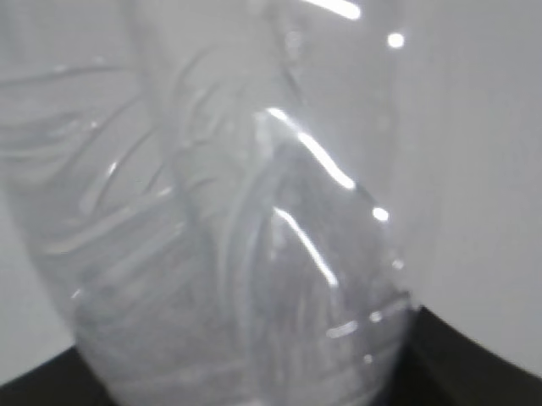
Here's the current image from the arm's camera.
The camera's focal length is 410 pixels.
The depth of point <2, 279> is 12 inches.
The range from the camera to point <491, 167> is 12 inches.
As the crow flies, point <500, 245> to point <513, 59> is 5 inches.
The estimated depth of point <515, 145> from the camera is 12 inches.
